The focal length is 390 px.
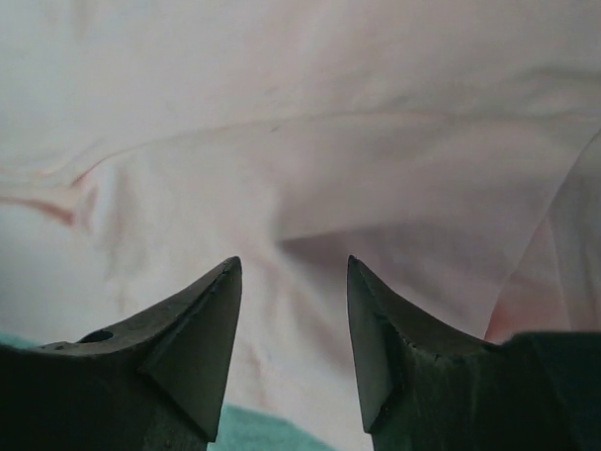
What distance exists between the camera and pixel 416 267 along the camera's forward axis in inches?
6.09

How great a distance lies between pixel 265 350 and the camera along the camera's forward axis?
204 mm

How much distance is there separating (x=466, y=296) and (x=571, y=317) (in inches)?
1.42

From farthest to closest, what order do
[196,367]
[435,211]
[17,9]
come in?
[17,9]
[435,211]
[196,367]

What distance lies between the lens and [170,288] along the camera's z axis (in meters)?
0.22

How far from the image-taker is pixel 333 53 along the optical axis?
139 mm

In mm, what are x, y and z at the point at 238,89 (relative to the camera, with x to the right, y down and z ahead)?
(-25, -56, 159)

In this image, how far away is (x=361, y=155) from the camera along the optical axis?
14.8 centimetres

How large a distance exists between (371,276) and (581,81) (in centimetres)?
8.6

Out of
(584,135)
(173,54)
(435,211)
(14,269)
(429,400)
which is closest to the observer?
(429,400)

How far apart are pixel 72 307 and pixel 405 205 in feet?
0.76

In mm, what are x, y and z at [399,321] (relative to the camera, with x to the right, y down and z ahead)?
(22, 21, 86)

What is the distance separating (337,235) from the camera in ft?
0.54

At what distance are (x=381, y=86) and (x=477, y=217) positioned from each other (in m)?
0.06

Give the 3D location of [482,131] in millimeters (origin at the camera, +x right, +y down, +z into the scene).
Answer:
(61, -32, 129)

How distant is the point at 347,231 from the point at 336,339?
0.183 ft

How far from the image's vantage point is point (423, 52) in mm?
128

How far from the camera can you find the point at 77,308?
260mm

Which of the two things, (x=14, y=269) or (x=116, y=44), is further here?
(x=14, y=269)

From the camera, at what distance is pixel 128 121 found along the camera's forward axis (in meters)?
0.19

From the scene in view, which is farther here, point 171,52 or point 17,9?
point 17,9

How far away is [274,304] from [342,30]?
0.12 meters

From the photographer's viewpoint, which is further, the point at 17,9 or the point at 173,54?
the point at 17,9
